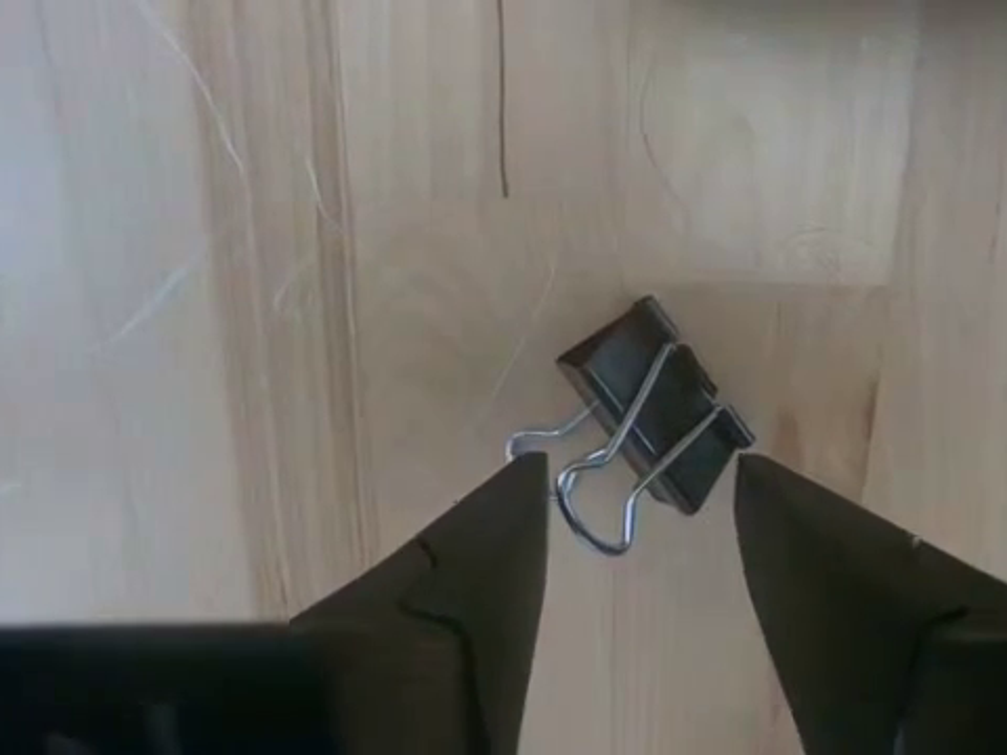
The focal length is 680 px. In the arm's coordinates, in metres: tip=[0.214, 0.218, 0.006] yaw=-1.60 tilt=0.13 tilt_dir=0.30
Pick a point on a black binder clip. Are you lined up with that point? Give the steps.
Black binder clip: pixel (640, 380)
Spot straight below the gripper: (656, 482)
Error right in the picture ~ -0.003 m
Error up in the picture ~ 0.018 m
Picture right, in the arm's axes = (cos(yaw), sin(yaw)) = (cos(-1.60), sin(-1.60)) = (-0.029, -1.000)
Picture up, in the arm's axes = (-sin(yaw), cos(yaw)) = (1.000, -0.029)
Move = error right * picture right + error up * picture up = -0.003 * (-0.029, -1.000) + 0.018 * (1.000, -0.029) = (0.018, 0.002) m
Target = tip + move = (0.214, 0.218) + (0.018, 0.002) = (0.232, 0.220) m
Distance to move = sqrt(0.018**2 + 0.002**2) = 0.018 m
Lined up (within 0.02 m)? 0.018 < 0.02, so yes
